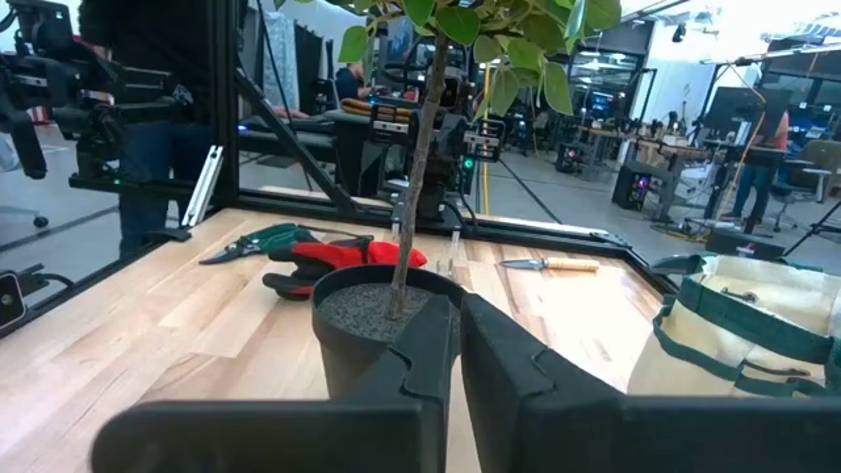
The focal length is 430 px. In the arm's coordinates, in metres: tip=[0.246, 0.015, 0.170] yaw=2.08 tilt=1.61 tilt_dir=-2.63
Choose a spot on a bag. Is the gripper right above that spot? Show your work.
Bag: at (743, 340)
Going straight down, the gripper lands: below the picture
Gap right in the picture ~ 0.197 m
Gap up in the picture ~ 0.125 m
Picture right, in the arm's axes = (cos(yaw), sin(yaw)) = (cos(2.08), sin(2.08)) = (-0.487, 0.873)
Picture up, in the arm's axes = (-sin(yaw), cos(yaw)) = (-0.873, -0.487)
Move = gap right * picture right + gap up * picture up = 0.197 * (-0.487, 0.873) + 0.125 * (-0.873, -0.487) = (-0.205, 0.111) m
New position = tip + move = (0.246, 0.015) + (-0.205, 0.111) = (0.041, 0.126) m
Length of the move = sqrt((-0.205)**2 + 0.111**2) = 0.233 m
Lined up (within 0.02 m)? 0.233 >= 0.02, so no
